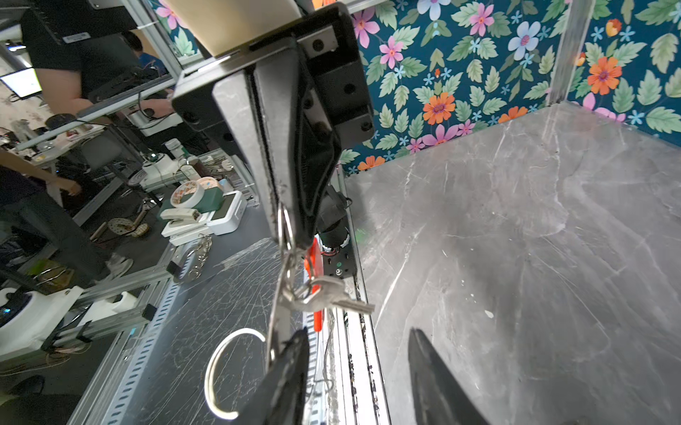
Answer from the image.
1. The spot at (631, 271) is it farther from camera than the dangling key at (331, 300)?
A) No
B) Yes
B
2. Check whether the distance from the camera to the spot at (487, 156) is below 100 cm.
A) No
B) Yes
B
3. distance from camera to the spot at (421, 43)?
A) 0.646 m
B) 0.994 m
A
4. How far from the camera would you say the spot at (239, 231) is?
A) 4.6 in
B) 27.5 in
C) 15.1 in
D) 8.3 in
B
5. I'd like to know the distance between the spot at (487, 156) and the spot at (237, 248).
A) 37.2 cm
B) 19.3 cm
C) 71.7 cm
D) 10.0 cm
C
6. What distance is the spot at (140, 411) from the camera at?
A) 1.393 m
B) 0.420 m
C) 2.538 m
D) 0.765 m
B
